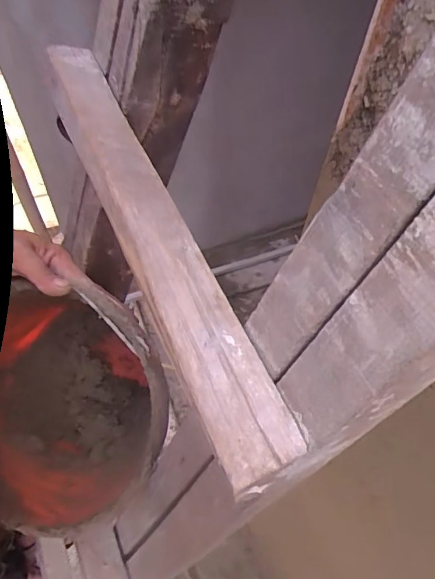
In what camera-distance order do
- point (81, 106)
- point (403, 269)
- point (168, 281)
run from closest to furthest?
1. point (403, 269)
2. point (168, 281)
3. point (81, 106)

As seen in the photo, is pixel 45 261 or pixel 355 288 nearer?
pixel 355 288

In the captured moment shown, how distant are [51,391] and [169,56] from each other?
1.340 ft

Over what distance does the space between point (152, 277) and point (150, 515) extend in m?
0.279

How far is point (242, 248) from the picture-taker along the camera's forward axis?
0.739 m

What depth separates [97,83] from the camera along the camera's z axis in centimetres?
38.5

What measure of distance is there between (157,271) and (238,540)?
7.049ft

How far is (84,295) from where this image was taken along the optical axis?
1.405ft

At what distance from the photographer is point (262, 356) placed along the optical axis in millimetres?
256

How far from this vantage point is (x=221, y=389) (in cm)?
24.9

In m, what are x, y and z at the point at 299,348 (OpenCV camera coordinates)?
(0.042, 0.030, 0.233)

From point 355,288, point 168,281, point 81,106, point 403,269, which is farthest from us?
point 81,106

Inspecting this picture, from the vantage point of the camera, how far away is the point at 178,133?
42.4 centimetres

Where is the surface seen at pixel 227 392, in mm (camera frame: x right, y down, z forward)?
(5, 57, 249)

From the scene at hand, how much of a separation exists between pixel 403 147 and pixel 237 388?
146 millimetres

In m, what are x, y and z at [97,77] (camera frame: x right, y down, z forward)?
(-0.103, -0.181, 0.389)

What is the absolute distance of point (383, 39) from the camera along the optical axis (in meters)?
0.471

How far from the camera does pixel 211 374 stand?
25.2cm

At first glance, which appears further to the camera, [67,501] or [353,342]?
[67,501]

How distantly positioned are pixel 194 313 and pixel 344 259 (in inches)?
3.97

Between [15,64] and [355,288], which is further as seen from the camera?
[15,64]

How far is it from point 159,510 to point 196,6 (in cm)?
42.5

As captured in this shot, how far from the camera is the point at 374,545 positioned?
191.0cm
